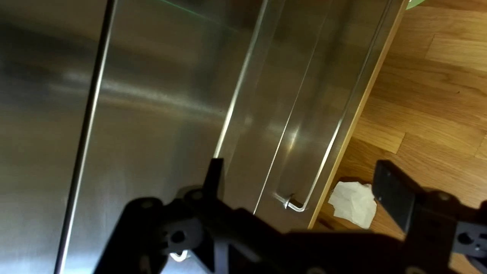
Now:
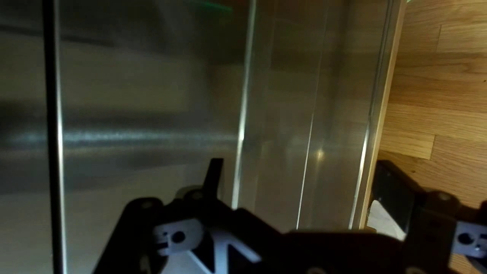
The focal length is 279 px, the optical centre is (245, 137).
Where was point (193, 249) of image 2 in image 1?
on the gripper
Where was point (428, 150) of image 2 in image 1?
[396, 146]
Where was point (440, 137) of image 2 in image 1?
[409, 135]
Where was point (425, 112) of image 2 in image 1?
[401, 110]
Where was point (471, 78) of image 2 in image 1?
[447, 87]
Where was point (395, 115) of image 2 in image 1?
[375, 109]
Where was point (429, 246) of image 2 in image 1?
on the gripper
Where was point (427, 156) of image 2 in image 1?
[394, 151]
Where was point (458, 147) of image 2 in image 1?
[422, 147]
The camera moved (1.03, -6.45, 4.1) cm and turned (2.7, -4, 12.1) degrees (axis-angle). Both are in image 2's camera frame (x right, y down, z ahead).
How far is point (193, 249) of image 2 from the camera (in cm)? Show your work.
Same point in image 1: it moves with the camera, so can't triangulate
Depth by eye ≈ 11.5 cm
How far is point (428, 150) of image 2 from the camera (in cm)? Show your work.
Same point in image 1: (396, 146)
Lens distortion: small
With the camera's turn undone = (396, 146) rotated by (-2.7, 4, -12.1) degrees = (422, 124)
Shift in y = 124 - 150 = -26 px
Pixels from centre = 124 - 137 = -13 px
Depth = (focal length · move down - pixels from centre · move ahead) / shift = (279 · (-6.45) - (-13) · 4.1) / (-26) = (-1799.55 - (-53.3)) / (-26) = -1746.25 / (-26) = 67.2 cm
